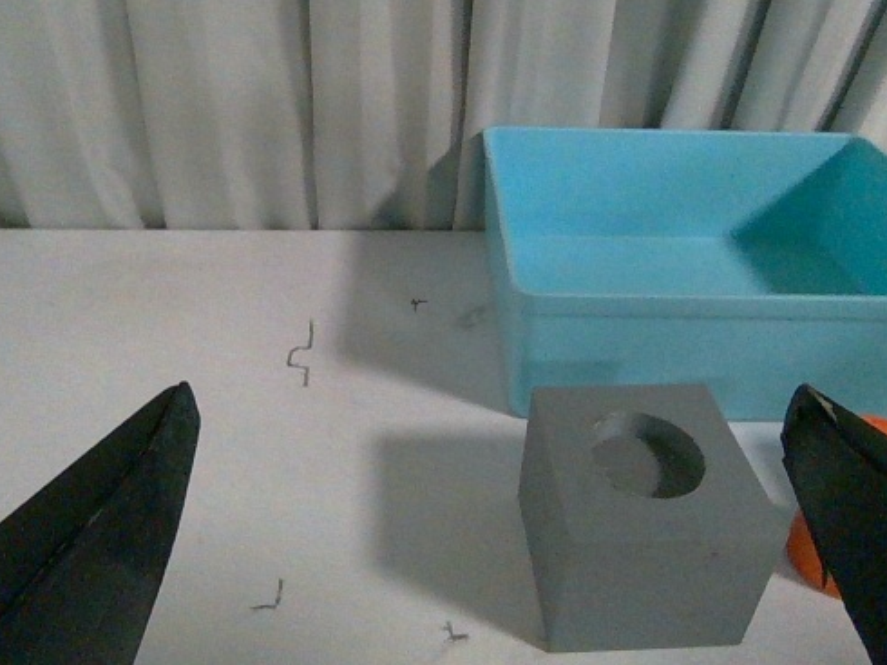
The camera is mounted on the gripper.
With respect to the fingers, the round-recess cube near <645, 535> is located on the right.
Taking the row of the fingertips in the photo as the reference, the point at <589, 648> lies below it.
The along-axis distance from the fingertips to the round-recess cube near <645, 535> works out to 11.2 centimeters.
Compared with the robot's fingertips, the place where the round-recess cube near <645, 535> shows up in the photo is lower.
